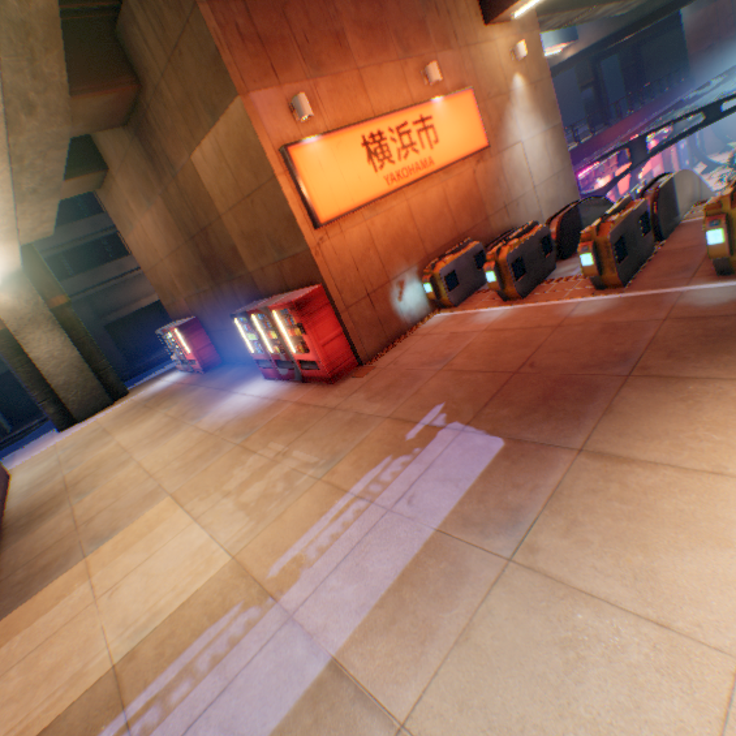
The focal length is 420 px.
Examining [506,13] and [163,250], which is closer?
[506,13]

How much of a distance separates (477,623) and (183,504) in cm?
541

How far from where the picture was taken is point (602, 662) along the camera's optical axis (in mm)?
2798

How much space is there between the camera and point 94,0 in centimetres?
851

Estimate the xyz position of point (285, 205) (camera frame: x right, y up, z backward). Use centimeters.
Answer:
(-167, 329, -825)

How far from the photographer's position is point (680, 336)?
5.60 metres

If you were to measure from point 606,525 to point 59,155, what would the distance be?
11.9 meters

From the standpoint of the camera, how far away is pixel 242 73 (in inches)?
295

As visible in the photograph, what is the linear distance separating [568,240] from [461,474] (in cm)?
794

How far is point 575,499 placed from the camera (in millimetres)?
3991

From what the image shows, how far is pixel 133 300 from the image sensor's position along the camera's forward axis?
28.4m

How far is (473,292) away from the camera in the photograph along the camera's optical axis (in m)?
10.9

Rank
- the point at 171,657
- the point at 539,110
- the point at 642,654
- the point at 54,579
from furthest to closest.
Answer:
the point at 539,110 → the point at 54,579 → the point at 171,657 → the point at 642,654

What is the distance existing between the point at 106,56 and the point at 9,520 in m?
11.1

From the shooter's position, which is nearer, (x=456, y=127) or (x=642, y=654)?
(x=642, y=654)

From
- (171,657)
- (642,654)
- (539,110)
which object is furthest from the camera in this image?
(539,110)

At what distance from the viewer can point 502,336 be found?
25.6 ft

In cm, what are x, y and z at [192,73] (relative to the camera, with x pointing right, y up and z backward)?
(-353, 589, -803)

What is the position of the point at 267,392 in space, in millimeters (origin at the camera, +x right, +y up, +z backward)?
(-2564, -615, -10496)

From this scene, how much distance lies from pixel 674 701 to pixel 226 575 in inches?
168

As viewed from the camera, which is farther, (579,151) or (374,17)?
(579,151)

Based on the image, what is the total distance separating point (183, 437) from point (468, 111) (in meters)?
11.5

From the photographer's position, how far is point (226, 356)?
15.6 m
